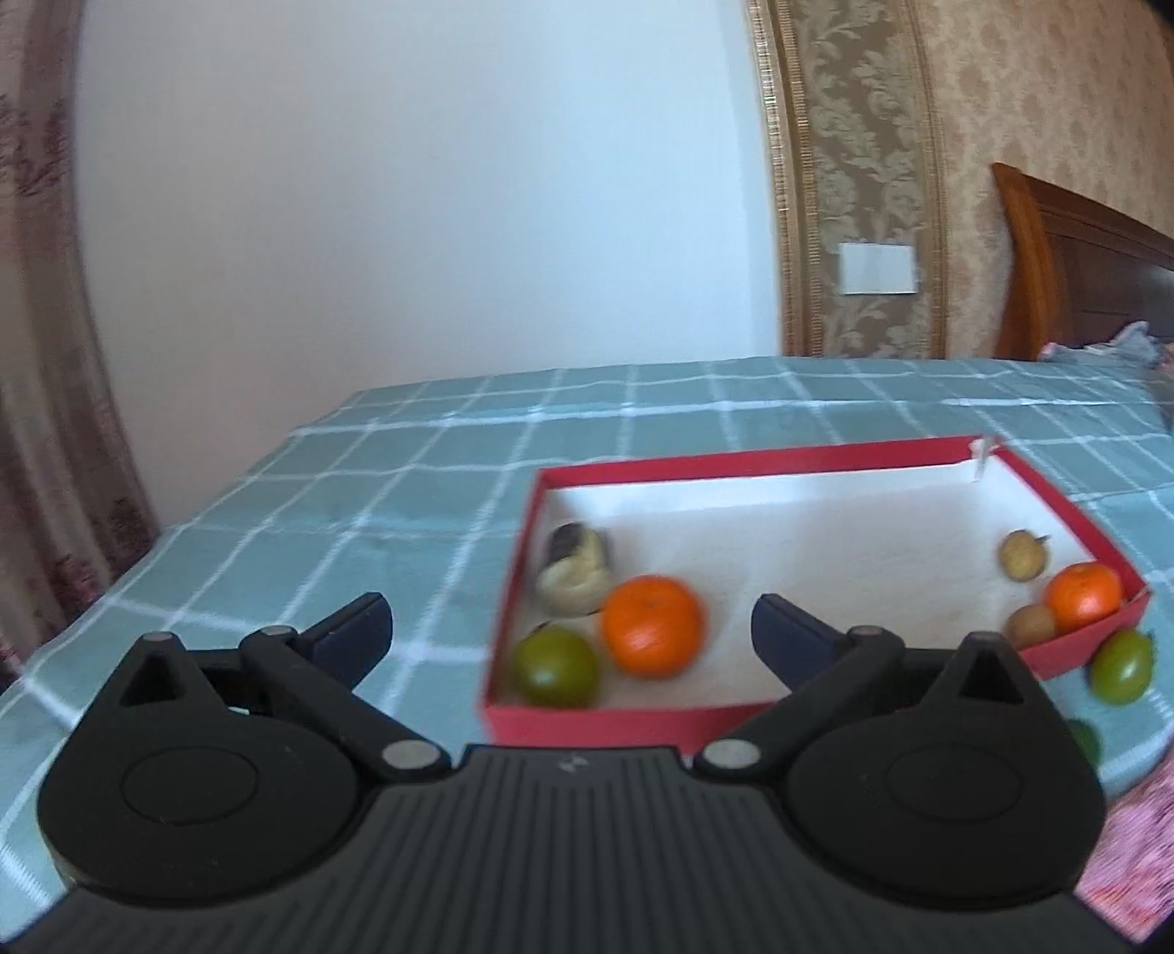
What's the grasp width for the orange at x=650, y=621?
=> Somewhere near 41 millimeters.
need distance the green fruit at x=556, y=667 to the orange at x=650, y=621
=> It's about 40 millimeters.
